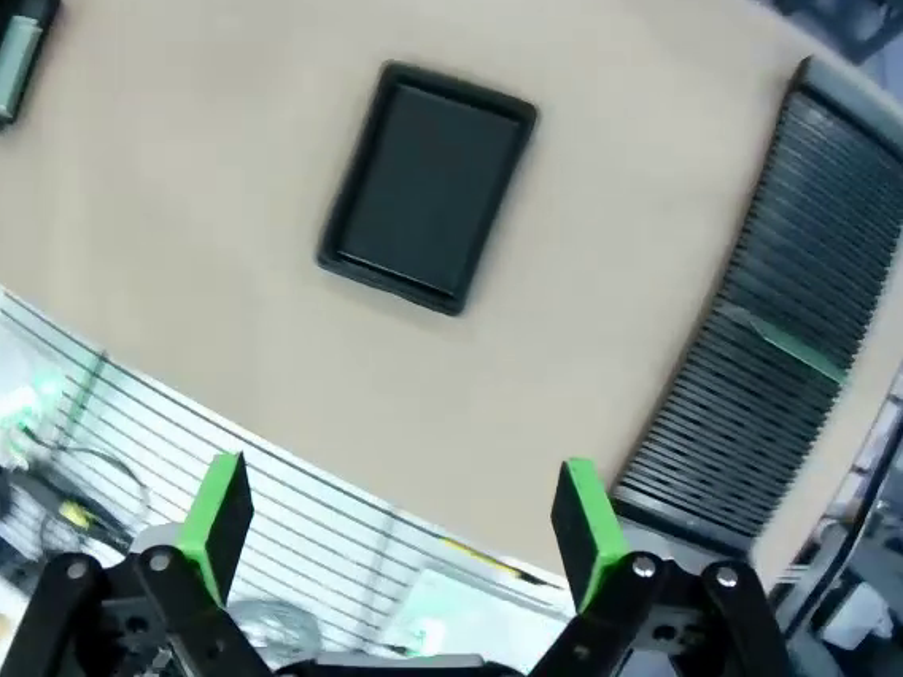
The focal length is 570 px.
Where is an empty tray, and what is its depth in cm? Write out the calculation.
Location: (430, 185)
Edges: (386, 290), (464, 81)
Apparent size = sqrt((464 - 386)^2 + (290 - 81)^2) = 223 px
Actual size: about 19.0 cm
Depth = focal length * actual size / apparent size = 570 * 19.0 / 223 = 48.6 cm
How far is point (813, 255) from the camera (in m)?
0.426
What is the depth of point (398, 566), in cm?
69.4
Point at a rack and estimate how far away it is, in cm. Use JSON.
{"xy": [752, 375], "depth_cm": 45.2}
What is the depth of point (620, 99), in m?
0.458
